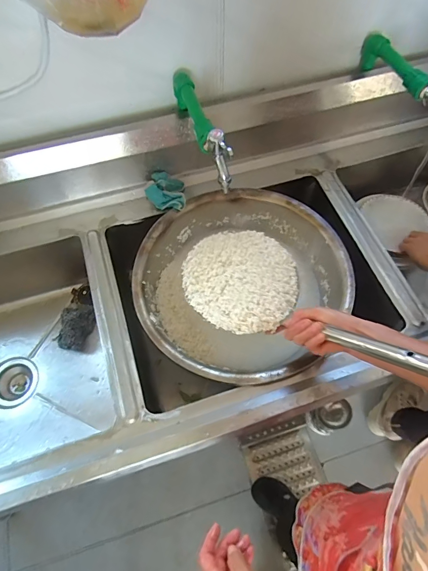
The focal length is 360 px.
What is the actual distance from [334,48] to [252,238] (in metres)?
0.442

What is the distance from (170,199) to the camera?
76.4cm

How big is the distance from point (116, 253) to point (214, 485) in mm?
842

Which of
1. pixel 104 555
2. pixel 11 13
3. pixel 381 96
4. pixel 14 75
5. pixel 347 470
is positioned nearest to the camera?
pixel 11 13

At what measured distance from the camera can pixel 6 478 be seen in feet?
1.769

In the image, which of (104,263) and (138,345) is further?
(138,345)

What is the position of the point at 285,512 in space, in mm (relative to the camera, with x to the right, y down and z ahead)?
(213, 680, 1094)

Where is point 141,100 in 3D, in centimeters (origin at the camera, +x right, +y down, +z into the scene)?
(-14.2, -36.2, 71.4)

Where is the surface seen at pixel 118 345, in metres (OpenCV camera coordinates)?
(-0.170, 0.106, 0.644)

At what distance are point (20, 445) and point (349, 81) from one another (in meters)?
1.007

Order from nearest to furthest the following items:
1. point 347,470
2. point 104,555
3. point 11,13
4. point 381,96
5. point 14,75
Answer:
point 11,13
point 14,75
point 381,96
point 104,555
point 347,470

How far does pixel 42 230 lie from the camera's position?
0.756 metres

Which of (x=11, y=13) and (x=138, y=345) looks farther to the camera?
(x=138, y=345)

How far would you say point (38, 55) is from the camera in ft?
1.949

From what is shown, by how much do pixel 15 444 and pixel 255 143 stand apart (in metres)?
0.815

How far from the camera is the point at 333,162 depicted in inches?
34.20

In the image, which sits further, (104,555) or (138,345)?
(104,555)

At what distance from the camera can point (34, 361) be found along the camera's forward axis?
0.818 meters

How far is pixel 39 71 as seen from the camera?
0.616m

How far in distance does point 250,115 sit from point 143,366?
589 millimetres

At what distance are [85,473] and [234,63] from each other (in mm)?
759

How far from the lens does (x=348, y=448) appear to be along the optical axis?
1.231 m

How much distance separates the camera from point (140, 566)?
3.519ft
